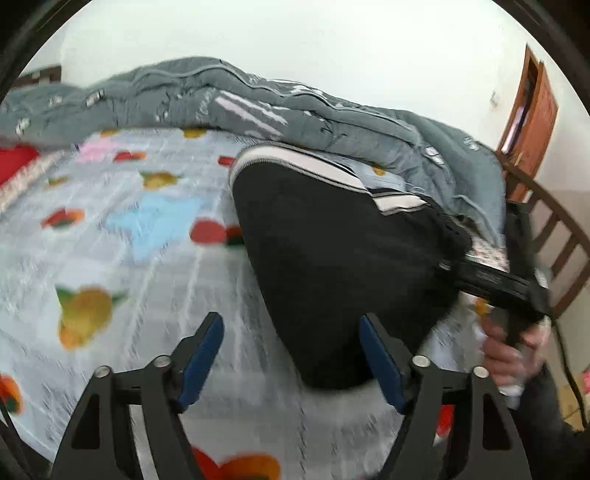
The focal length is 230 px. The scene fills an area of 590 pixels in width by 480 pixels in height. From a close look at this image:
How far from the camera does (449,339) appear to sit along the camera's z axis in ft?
0.687

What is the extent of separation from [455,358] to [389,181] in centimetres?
48.8

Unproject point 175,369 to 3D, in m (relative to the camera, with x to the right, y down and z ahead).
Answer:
(-0.041, 0.040, 0.067)

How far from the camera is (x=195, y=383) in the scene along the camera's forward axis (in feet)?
0.232

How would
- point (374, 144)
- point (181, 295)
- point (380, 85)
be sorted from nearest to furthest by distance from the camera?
1. point (181, 295)
2. point (374, 144)
3. point (380, 85)

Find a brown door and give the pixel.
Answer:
(531, 111)

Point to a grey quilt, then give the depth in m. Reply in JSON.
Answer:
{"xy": [295, 107], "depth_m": 0.463}

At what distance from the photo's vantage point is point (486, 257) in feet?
1.415

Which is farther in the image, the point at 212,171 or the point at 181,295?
the point at 212,171

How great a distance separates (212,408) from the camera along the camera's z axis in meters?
0.121

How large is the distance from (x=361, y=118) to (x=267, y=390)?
1.937 ft

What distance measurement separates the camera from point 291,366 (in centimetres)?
15.7

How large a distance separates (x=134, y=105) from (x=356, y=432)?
756mm

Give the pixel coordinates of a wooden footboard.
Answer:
[564, 244]

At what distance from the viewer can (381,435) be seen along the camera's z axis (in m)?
0.136

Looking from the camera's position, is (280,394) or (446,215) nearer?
(280,394)

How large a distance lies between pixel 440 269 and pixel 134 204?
37.4 cm

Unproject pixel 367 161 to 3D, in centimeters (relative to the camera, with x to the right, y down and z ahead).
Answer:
(20.9, -26.2, 56.3)

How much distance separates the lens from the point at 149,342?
13.4cm

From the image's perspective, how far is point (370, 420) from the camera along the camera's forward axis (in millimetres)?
143

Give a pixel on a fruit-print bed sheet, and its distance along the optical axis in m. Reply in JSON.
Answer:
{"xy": [129, 240], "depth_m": 0.194}
